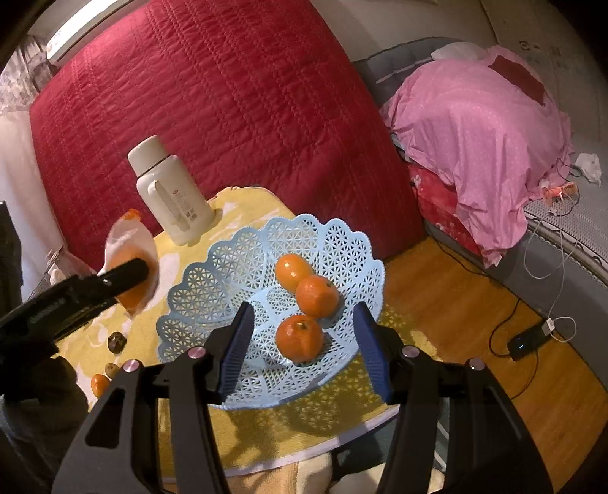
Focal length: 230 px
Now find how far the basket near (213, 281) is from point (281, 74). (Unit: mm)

About 1002 mm.

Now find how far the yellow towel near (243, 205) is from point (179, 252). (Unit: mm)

About 169 mm.

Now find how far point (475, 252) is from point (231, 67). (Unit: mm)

About 1352 mm.

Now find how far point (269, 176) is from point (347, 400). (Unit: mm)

About 928 mm.

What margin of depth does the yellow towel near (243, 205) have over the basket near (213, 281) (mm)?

About 227 mm.

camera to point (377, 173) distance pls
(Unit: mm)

About 1046 mm.

